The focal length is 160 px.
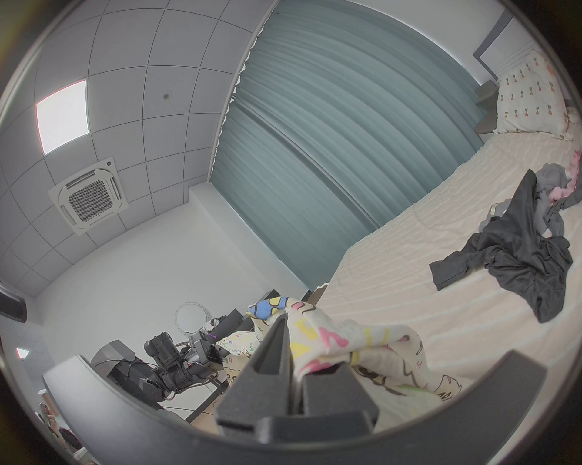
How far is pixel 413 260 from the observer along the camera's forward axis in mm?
591

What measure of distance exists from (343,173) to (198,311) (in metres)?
2.656

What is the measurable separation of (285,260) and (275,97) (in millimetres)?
2345

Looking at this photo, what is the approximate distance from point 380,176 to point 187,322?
300.9 cm

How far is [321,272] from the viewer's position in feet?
7.715

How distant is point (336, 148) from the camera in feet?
4.598

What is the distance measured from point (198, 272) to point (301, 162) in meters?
2.246

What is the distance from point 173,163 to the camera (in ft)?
6.305

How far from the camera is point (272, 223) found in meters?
2.430

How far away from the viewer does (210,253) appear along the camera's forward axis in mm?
2538

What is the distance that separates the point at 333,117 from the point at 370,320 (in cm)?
163.0

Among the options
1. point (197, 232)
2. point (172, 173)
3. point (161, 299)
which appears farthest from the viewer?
point (197, 232)

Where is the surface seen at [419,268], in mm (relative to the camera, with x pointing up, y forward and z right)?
(-145, 517, 525)

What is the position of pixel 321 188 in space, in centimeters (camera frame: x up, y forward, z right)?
(49.2, 170.0, 35.0)

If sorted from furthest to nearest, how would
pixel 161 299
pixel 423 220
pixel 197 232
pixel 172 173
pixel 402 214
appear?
pixel 197 232 → pixel 172 173 → pixel 161 299 → pixel 402 214 → pixel 423 220

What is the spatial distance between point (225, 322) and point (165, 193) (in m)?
2.301

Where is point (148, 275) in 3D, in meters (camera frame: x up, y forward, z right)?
(-0.667, 1.863, -2.190)

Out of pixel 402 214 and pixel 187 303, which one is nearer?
pixel 402 214

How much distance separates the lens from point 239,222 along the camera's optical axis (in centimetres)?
275.6

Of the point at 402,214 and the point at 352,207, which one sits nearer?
the point at 402,214

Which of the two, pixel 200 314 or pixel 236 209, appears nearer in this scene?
pixel 200 314

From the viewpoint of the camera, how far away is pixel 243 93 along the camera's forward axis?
1595mm

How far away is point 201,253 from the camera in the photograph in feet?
8.077
